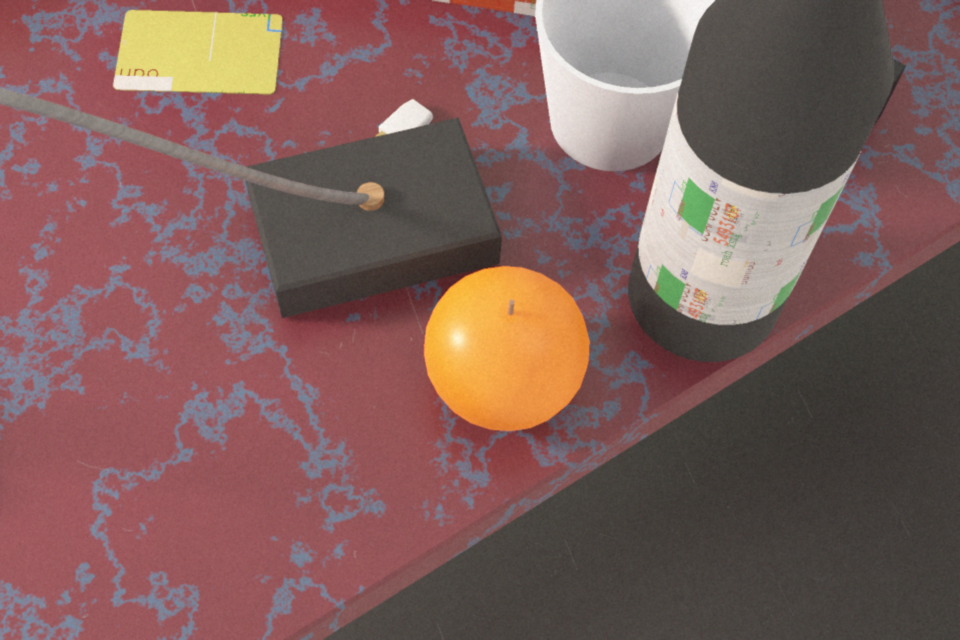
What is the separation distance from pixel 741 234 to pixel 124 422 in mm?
296

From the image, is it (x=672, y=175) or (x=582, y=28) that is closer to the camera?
(x=672, y=175)

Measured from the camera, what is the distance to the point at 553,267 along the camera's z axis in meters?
0.670

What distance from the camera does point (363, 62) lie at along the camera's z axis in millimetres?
726

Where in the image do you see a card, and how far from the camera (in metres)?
[199, 52], 0.724 metres

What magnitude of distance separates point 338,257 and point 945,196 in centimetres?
31.9

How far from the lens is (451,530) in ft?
1.985

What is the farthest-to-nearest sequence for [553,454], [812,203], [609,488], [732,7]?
1. [609,488]
2. [553,454]
3. [812,203]
4. [732,7]

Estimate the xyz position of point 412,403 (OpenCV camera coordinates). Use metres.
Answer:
(-0.032, 0.040, 0.633)

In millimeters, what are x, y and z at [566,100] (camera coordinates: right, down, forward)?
(42, -107, 650)

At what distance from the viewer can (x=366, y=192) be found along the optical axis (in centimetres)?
64.5

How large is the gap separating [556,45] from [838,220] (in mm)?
171

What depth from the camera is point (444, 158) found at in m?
0.662

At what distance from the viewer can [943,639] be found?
153.4 cm

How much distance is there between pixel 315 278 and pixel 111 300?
10.6 centimetres

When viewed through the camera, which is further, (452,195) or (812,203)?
(452,195)

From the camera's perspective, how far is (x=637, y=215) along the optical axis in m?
0.686

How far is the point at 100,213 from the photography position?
2.219ft
